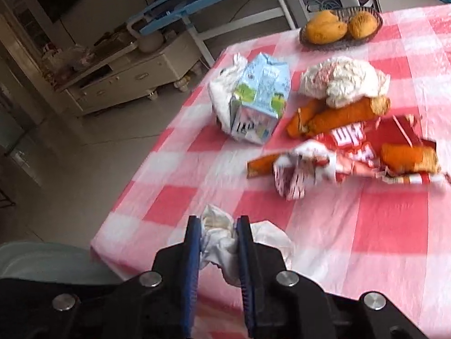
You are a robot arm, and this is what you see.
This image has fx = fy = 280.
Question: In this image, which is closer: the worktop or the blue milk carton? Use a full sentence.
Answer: Checking the worktop against the blue milk carton, the one with less depth is the worktop.

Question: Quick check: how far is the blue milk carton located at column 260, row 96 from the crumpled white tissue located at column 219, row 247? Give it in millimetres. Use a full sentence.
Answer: As the crow flies, the blue milk carton to the crumpled white tissue is 226 millimetres.

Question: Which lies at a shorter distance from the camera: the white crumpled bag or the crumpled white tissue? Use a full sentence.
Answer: Between the white crumpled bag and the crumpled white tissue, the lens is nearest to the crumpled white tissue.

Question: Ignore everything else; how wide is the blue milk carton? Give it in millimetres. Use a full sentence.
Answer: The breadth of the blue milk carton is about 58 millimetres.

